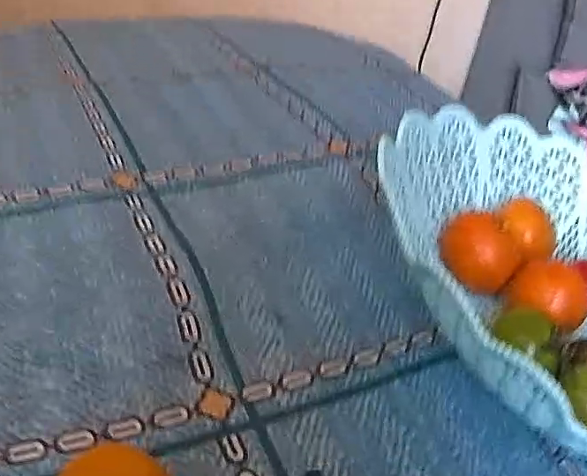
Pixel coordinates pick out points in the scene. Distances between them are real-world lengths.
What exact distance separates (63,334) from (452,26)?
1521 mm

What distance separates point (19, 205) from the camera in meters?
0.219

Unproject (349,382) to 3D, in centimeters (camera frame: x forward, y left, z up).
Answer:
(19.3, -2.1, -5.1)

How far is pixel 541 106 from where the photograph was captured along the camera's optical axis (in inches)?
54.07

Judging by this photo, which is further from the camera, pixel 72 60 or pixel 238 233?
pixel 72 60

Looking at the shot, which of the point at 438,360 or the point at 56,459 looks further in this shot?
the point at 438,360

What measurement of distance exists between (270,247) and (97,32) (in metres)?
0.300

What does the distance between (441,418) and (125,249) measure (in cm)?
14.2

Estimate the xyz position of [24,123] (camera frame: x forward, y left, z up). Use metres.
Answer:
(0.273, 0.145, 0.070)

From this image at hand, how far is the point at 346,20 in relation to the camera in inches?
50.81

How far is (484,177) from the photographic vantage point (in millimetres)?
289

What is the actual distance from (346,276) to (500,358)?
9.5 centimetres

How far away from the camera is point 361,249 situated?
25.4 centimetres

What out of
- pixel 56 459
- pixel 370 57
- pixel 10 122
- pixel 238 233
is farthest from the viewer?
pixel 370 57

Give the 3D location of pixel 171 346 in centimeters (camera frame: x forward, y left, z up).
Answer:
(18.3, 4.2, -3.8)

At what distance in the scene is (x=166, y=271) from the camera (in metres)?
0.210

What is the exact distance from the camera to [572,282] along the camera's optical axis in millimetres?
212

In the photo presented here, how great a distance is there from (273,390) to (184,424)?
35 millimetres

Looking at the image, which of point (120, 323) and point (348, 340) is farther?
point (348, 340)

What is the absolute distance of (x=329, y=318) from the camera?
214 millimetres

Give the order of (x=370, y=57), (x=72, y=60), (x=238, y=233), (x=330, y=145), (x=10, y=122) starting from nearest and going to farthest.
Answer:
(x=238, y=233) → (x=10, y=122) → (x=330, y=145) → (x=72, y=60) → (x=370, y=57)

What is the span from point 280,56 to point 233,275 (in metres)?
0.267

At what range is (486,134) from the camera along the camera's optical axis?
28.9cm
